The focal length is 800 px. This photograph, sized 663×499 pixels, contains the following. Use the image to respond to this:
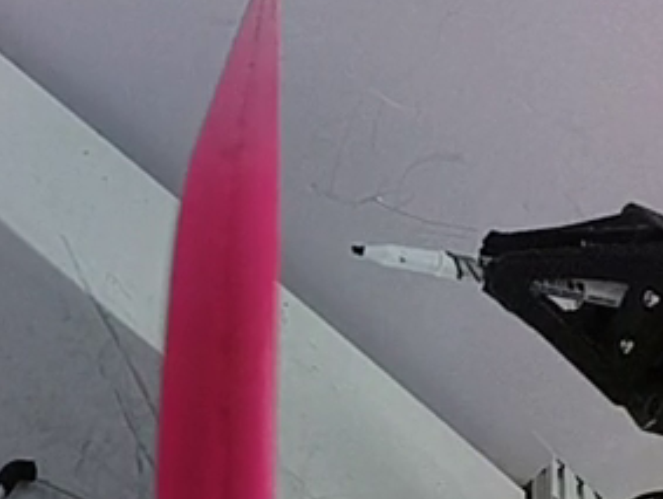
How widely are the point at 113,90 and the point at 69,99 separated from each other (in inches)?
2.07

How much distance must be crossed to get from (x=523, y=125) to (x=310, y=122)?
0.620 ft

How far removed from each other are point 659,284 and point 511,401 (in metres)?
0.473

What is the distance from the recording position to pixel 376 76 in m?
0.689

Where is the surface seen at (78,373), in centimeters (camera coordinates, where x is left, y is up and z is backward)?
(15.3, -7.5, -46.2)

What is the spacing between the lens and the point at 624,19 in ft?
2.053

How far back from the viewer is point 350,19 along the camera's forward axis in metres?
0.680

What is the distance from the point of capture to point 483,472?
2.309 ft

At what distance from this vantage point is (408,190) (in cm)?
71.1

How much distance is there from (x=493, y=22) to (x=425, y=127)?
11.0cm

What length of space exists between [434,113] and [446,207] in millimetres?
84

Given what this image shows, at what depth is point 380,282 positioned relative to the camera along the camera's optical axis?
74.0 centimetres

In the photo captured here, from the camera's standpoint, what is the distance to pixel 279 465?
523 mm

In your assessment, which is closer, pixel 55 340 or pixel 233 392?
pixel 233 392

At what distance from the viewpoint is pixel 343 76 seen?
2.281 ft

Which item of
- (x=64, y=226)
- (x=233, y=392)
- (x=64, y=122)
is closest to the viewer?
(x=233, y=392)

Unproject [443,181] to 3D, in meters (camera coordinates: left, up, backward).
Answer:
(-0.099, 0.060, -0.700)

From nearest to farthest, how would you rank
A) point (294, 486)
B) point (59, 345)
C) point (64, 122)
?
point (59, 345) < point (294, 486) < point (64, 122)

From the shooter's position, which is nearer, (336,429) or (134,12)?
(336,429)

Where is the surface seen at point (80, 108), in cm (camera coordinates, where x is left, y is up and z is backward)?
(24.7, 14.3, -76.2)

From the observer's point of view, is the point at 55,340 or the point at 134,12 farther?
the point at 134,12

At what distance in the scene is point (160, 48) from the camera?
72.6cm

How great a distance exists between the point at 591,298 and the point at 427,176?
0.411 metres
